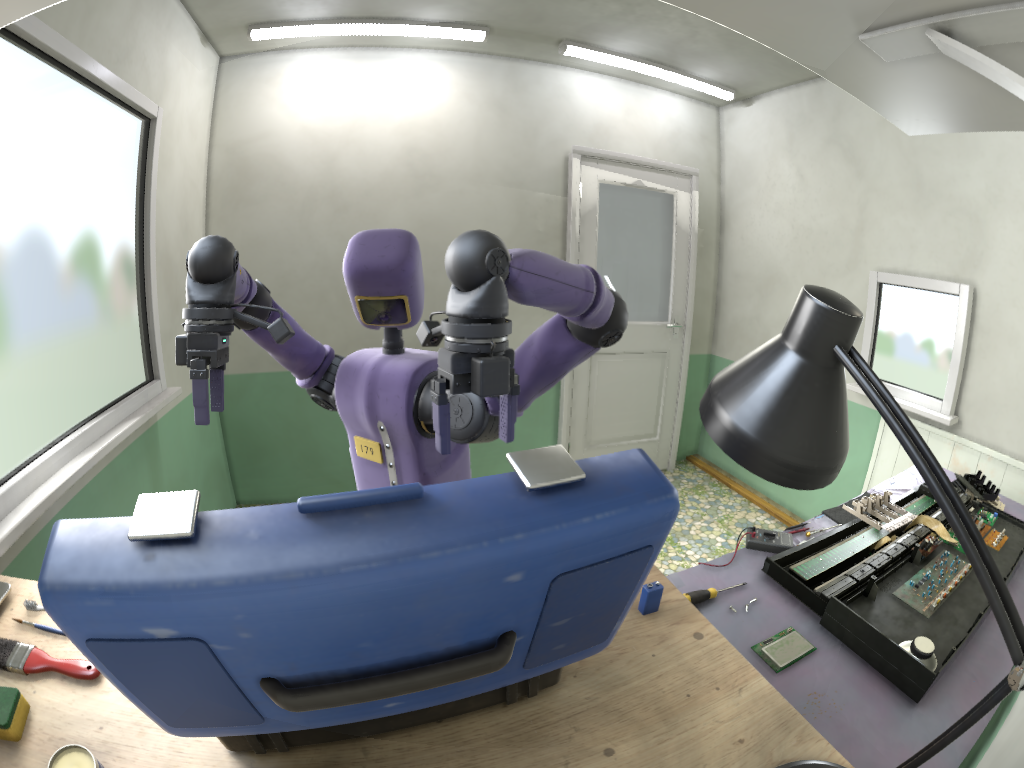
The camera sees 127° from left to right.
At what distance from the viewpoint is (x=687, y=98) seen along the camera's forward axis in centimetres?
256.7

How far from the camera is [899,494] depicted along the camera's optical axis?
1.10m

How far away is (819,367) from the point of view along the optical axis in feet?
0.90

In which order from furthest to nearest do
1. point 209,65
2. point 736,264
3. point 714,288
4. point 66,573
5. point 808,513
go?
point 714,288 > point 736,264 > point 808,513 > point 209,65 > point 66,573

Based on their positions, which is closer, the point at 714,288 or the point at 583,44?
the point at 583,44

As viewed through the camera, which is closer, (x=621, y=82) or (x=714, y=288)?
(x=621, y=82)

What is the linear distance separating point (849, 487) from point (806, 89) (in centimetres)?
225.5

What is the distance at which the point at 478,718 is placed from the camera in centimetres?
40.5

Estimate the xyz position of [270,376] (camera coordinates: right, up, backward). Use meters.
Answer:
(-1.314, 0.041, -2.290)

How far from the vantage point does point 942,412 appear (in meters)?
1.40

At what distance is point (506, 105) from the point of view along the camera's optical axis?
228.2cm

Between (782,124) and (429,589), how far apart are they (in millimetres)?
3061

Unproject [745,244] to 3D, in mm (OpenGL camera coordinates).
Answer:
(1519, 907, -2661)

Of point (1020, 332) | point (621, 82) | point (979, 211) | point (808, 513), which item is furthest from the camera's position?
point (621, 82)

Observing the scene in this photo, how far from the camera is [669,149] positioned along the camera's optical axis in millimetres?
2625

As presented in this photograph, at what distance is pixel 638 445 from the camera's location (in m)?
2.97

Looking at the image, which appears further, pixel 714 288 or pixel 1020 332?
pixel 714 288

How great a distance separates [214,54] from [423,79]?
3.898 feet

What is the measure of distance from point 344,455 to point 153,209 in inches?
66.19

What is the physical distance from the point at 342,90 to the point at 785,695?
2862 mm

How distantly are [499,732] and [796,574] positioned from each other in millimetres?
705

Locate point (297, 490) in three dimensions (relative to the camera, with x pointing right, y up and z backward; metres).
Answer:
(-1.265, -0.628, -2.486)

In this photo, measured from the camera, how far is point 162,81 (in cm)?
120.5
